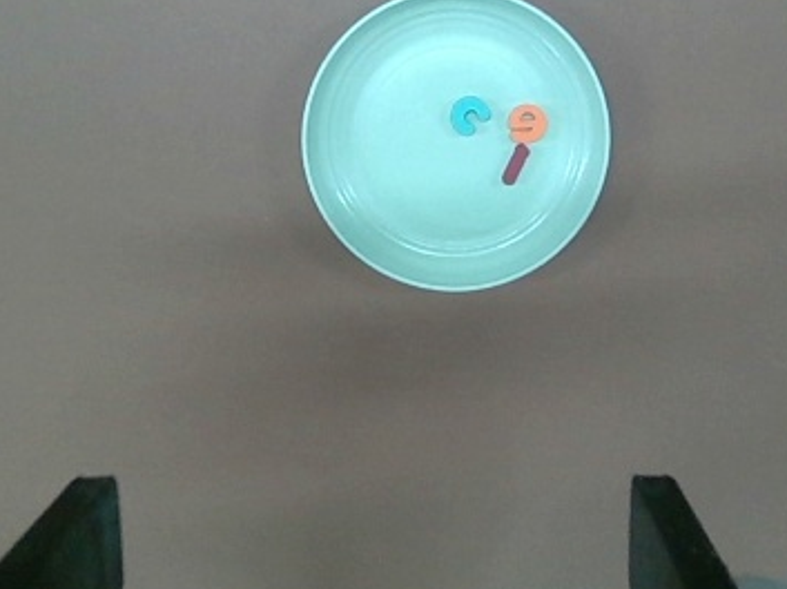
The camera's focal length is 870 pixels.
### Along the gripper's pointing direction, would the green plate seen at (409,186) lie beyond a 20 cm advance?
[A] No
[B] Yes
B

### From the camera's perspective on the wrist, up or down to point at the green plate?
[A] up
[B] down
A

